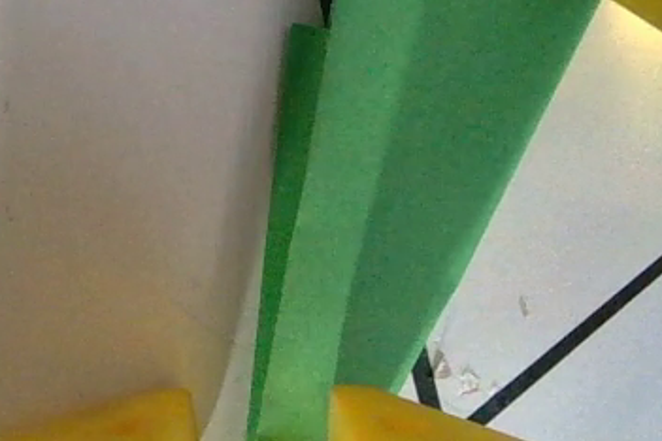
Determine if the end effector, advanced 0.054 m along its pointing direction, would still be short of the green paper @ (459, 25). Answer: no
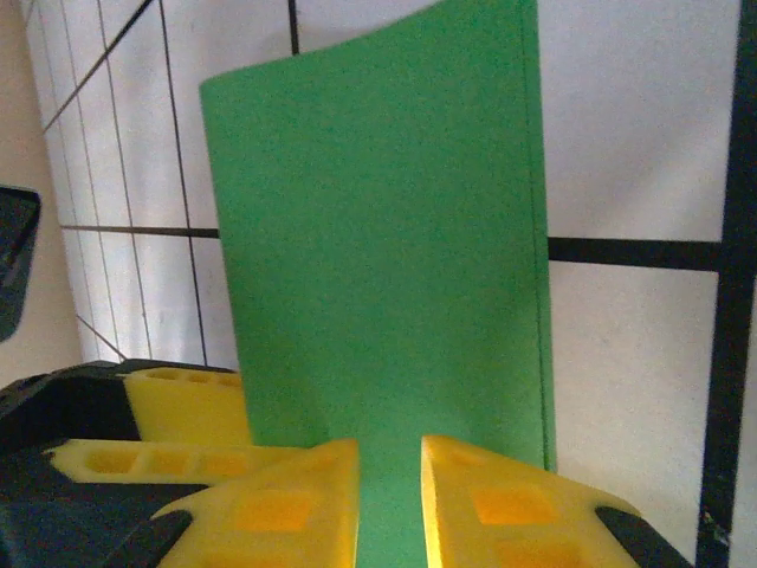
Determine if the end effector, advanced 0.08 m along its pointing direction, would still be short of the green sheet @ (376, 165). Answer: no
